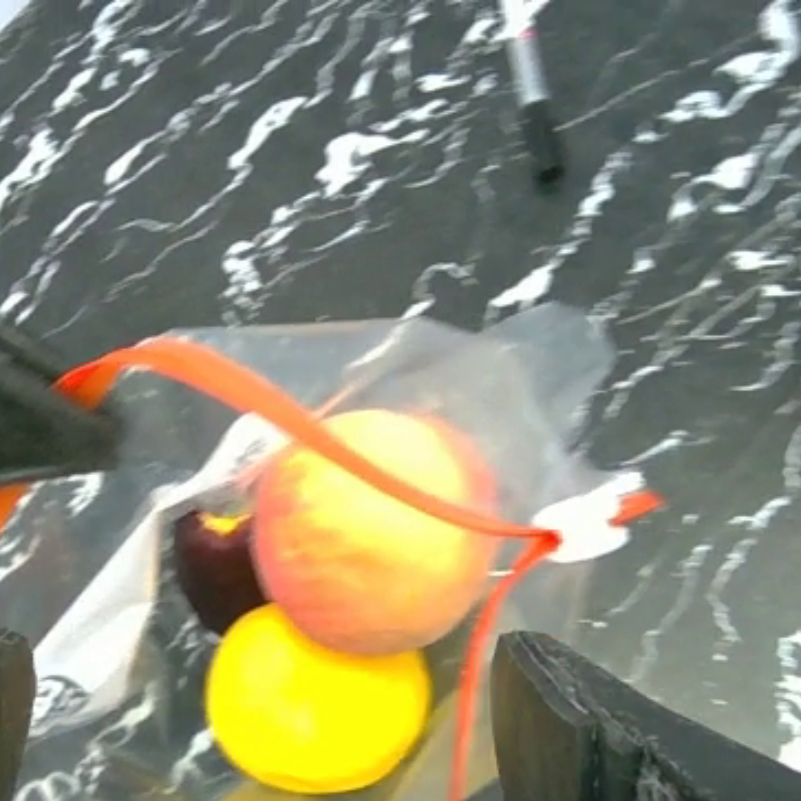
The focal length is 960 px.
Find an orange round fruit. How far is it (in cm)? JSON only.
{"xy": [371, 572], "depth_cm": 28.8}
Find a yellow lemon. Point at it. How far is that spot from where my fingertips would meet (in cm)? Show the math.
Where the fingertips would meet: at (259, 650), depth ≈ 14.9 cm
Yellow lemon: at (314, 711), depth ≈ 32.8 cm
Ahead = object depth - fingertip depth = 32.8 - 14.9 = 17.9 cm
Right of the fingertips ≈ 0.9 cm
Down from the fingertips ≈ 4.2 cm
Distance = √(ahead² + right² + down²) = √(17.9² + 0.9² + 4.2²) = 18.4 cm
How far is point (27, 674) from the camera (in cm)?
14.7
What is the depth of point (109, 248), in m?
0.516
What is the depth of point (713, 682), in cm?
37.5
